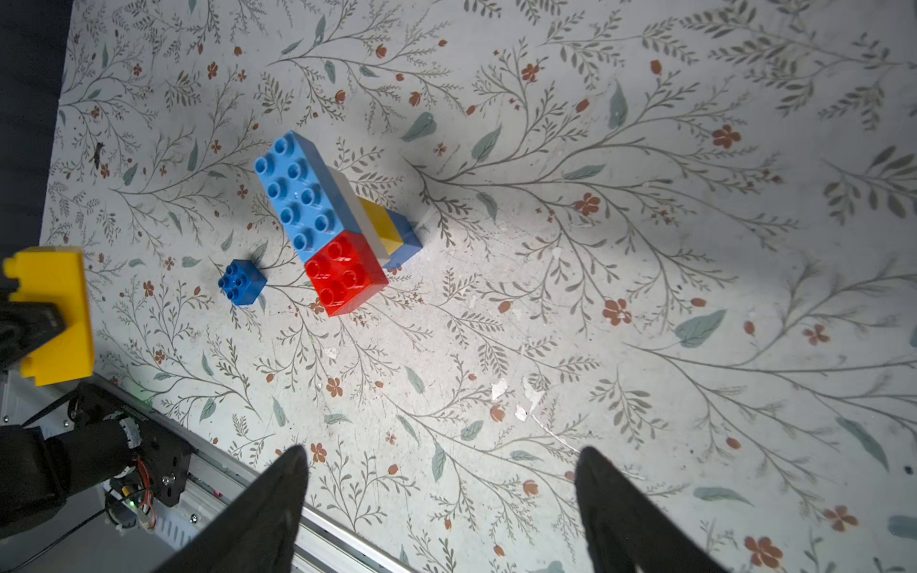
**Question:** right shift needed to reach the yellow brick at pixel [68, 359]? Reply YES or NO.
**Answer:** NO.

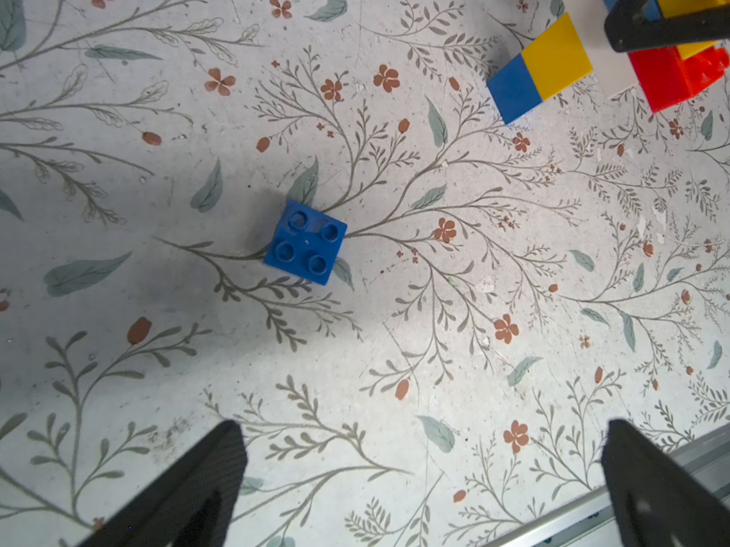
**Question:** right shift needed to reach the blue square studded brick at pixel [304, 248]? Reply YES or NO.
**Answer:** NO.

